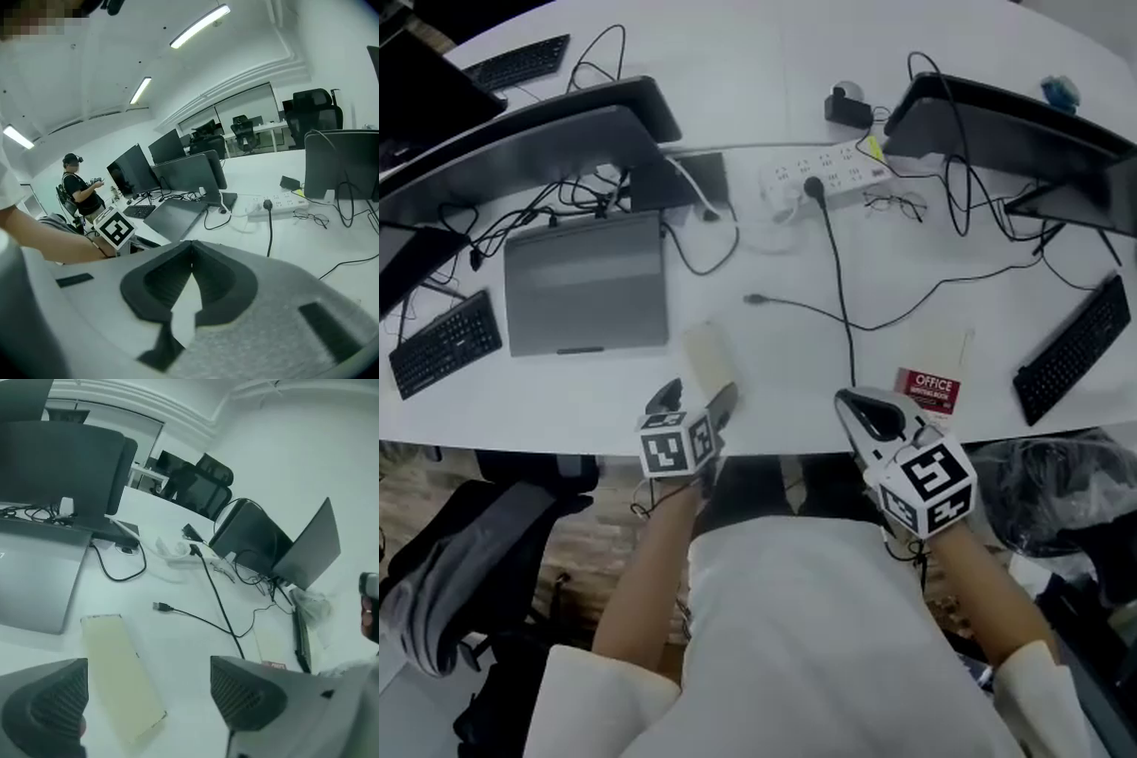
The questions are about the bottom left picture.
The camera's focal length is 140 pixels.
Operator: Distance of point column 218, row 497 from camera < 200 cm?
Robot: yes
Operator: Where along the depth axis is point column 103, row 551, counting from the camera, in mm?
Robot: 298 mm
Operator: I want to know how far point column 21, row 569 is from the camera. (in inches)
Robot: 5.1 in
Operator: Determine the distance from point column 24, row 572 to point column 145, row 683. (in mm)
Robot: 253 mm
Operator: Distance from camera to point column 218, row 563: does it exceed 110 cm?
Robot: no
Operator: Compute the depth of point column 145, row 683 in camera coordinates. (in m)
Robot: 0.137 m
